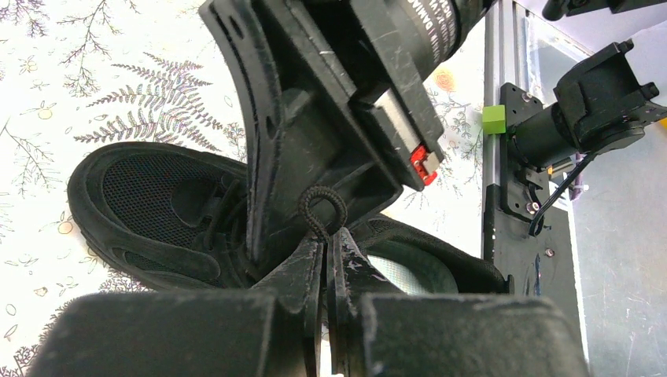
Say which is nearer to the lens: the shoe at (x=149, y=204) or the spot at (x=386, y=194). Answer: spot at (x=386, y=194)
camera to the spot at (x=289, y=199) distance pls
[centimetres] A rough figure will do. Digits only. Answer: 14
Say which is more distant from the camera: the spot at (x=514, y=250) or the spot at (x=285, y=222). Answer: spot at (x=514, y=250)
Depth of the spot at (x=20, y=129) from the viewer? [centimetres] A rough figure will do. Digits only. Answer: 23
